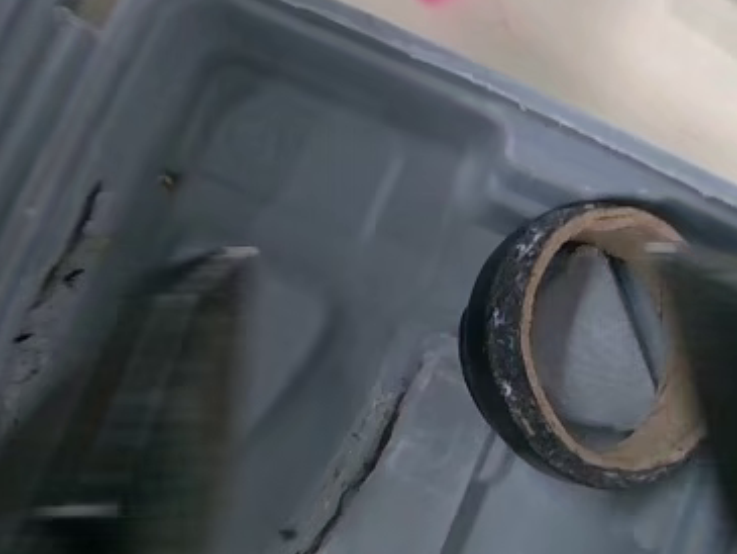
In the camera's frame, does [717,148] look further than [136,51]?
Yes

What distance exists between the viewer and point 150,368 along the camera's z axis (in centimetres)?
7.5

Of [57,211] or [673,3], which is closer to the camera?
[57,211]

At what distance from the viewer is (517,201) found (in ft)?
0.424

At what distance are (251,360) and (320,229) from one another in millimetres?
24

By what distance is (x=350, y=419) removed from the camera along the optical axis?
0.425ft

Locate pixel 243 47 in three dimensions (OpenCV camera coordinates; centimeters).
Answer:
(-2.0, -3.6, 12.3)

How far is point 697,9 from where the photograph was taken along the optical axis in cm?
14.8

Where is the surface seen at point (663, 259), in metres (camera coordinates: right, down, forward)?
(0.040, -0.002, 0.107)

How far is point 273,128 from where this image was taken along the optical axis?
0.422 feet

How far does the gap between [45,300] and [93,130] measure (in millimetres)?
26

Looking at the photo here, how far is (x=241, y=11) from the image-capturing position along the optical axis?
115 mm

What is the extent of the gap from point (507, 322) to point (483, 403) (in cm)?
1.4

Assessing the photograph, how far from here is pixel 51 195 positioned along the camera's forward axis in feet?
0.365

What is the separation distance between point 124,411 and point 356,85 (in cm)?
7.2

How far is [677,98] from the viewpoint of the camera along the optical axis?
14.7cm

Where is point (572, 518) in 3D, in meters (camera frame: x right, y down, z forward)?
(0.034, 0.040, 0.134)

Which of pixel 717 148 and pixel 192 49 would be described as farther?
pixel 717 148

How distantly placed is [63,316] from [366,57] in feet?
0.194

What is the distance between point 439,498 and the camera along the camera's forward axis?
0.432 ft
